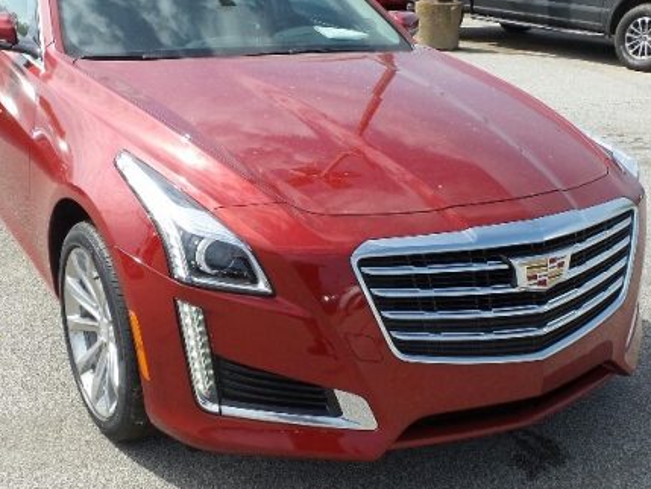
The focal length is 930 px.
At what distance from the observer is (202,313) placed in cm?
254

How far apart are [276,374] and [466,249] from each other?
63 centimetres

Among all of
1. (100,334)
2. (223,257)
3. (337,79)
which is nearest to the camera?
(223,257)

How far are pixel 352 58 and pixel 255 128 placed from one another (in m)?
1.06

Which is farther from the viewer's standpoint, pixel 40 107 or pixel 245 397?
pixel 40 107

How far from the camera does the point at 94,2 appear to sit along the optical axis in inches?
151

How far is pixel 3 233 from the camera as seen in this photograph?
16.5 ft

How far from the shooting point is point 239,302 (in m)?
2.50

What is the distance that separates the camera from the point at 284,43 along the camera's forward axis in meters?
4.03

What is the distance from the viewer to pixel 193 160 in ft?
9.15

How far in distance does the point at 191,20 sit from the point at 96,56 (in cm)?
55

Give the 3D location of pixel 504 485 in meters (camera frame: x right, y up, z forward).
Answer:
(0.58, -0.78, 3.00)

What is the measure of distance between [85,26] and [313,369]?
1933 millimetres

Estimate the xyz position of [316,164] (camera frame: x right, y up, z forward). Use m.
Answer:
(-0.03, 0.24, 2.83)

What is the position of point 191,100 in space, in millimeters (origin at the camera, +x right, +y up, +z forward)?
(-465, 498, 3216)

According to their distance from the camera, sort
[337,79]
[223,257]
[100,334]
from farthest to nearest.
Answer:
[337,79], [100,334], [223,257]

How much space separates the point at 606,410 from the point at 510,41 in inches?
469

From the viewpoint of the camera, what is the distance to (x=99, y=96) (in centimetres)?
322

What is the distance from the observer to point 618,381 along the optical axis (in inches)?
146

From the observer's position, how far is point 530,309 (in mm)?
2691

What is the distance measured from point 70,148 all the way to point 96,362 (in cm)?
73

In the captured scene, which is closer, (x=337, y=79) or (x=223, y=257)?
(x=223, y=257)

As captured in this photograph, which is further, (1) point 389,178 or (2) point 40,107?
(2) point 40,107
